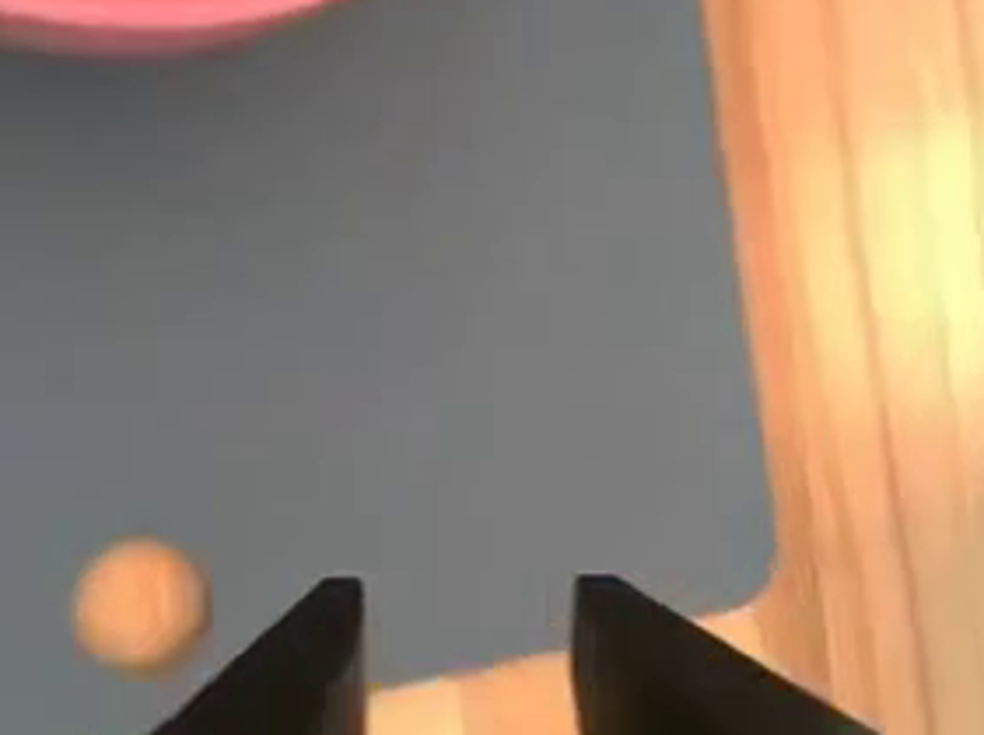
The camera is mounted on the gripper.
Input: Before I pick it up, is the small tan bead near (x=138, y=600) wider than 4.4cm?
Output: Nope
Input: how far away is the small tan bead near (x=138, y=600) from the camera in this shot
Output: 8.6in
